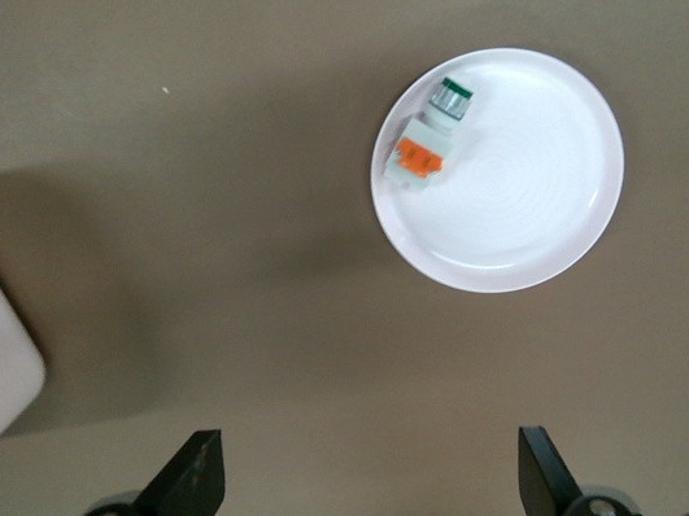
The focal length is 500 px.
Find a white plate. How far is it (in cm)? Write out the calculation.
Location: (520, 201)
Endpoints: (407, 260), (587, 80)
Apparent size = √((587 − 407)² + (260 − 80)²) = 255 px
Actual size ≈ 18.5 cm
Distance from the camera = focal length × actual size ÷ apparent size = 500 × 18.5 ÷ 255 = 36.3 cm
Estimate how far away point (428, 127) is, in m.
0.350
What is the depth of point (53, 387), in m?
0.496
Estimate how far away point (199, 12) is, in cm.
35.3
